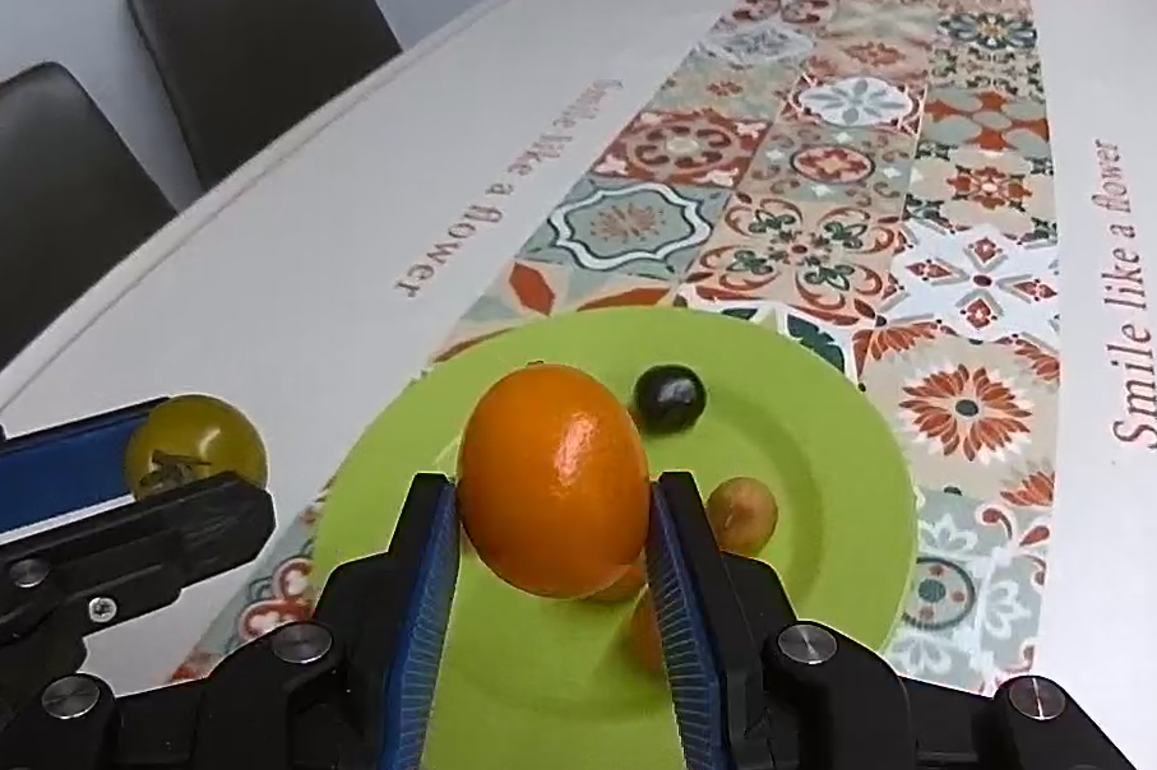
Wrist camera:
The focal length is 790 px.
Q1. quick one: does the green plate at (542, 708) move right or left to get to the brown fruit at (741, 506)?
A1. Right.

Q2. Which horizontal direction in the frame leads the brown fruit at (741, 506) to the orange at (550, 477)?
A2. Left.

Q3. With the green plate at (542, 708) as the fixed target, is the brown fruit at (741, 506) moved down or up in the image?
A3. Down.

